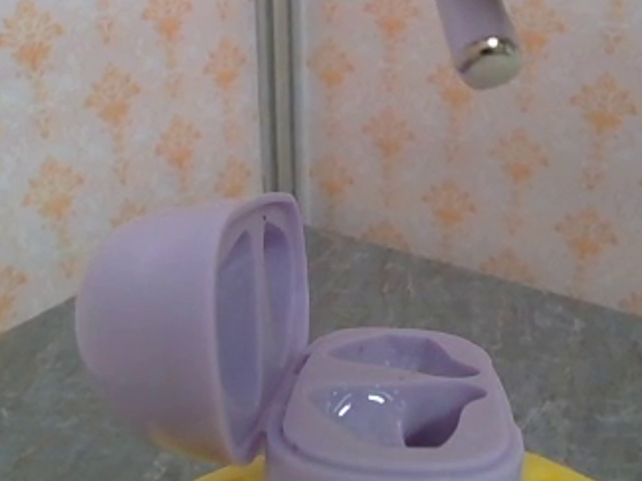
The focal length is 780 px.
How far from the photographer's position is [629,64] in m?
0.631

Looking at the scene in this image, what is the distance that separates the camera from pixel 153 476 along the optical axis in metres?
0.484

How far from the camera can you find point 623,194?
675 mm

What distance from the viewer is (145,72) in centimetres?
69.6

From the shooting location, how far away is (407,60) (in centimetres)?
74.9

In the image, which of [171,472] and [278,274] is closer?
[278,274]

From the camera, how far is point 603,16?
63.0 centimetres

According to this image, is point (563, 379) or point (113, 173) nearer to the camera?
point (563, 379)

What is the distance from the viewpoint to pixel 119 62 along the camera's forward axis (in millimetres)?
669

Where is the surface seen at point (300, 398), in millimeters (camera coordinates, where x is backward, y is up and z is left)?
(-65, -13, 2)

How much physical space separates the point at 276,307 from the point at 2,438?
1.611 feet

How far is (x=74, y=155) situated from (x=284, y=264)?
1.979ft

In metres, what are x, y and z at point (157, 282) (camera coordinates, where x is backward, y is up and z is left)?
(-0.062, -0.003, 0.013)

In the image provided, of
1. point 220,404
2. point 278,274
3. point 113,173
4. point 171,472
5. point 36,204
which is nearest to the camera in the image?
point 220,404

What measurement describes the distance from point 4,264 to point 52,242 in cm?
4.5

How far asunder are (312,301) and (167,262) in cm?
61.0

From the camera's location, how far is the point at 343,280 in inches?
27.76

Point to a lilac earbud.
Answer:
[462,2]
